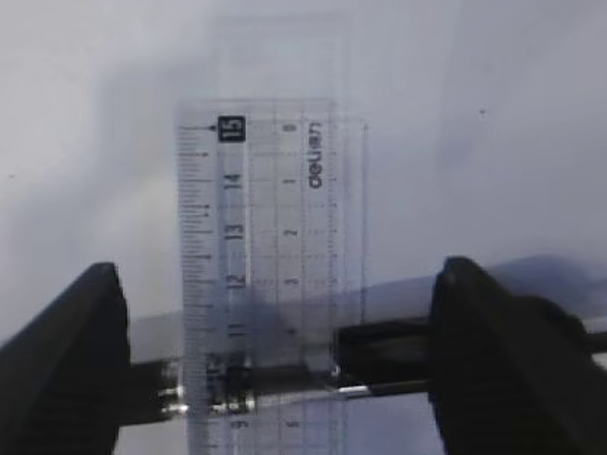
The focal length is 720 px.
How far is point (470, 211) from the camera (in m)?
0.145
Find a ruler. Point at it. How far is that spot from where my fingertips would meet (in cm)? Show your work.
Where the fingertips would meet: pixel (273, 281), depth ≈ 12.1 cm
Ruler: pixel (266, 168), depth ≈ 14.3 cm
Forward = object depth − fingertip depth = 14.3 − 12.1 = 2.2 cm
Right of the fingertips ≈ -0.2 cm
Down from the fingertips ≈ -1.8 cm
Straight-line distance = √(forward² + right² + down²) = √(2.2² + (-0.2)² + (-1.8)²) = 2.8 cm
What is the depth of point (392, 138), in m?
0.143
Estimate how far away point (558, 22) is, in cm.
13.7
